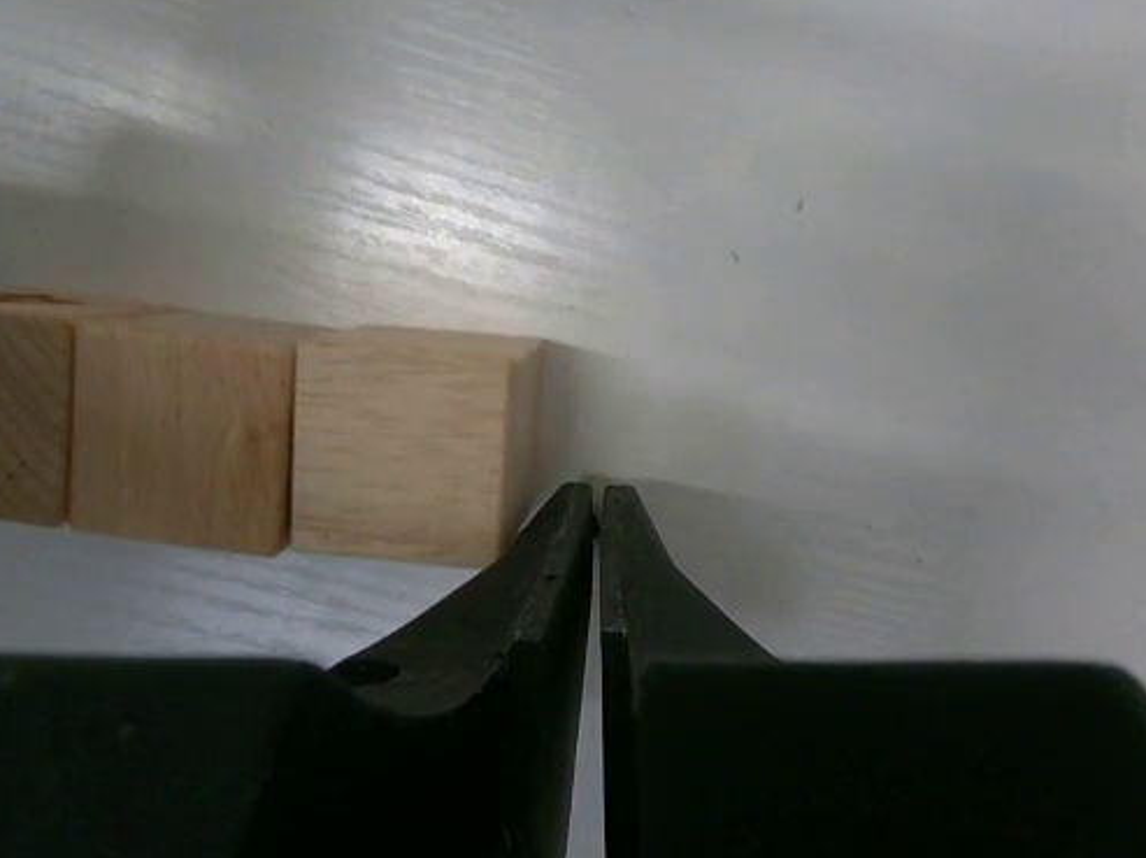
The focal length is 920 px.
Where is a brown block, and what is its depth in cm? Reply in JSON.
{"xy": [180, 394], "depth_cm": 12.2}
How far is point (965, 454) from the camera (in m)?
0.148
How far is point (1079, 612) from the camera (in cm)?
15.0
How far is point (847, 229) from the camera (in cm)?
14.4
